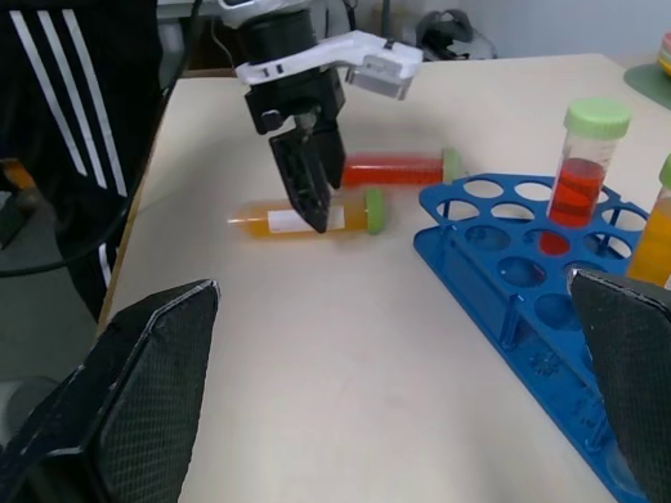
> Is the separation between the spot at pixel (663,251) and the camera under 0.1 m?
No.
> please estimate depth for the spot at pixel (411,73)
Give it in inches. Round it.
13 in.
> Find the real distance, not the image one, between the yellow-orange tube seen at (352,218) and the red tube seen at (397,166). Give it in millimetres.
80 mm.
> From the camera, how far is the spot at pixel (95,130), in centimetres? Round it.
82 cm.
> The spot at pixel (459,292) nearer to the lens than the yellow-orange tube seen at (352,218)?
Yes.
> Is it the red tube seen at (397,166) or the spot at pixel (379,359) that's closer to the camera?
The spot at pixel (379,359).
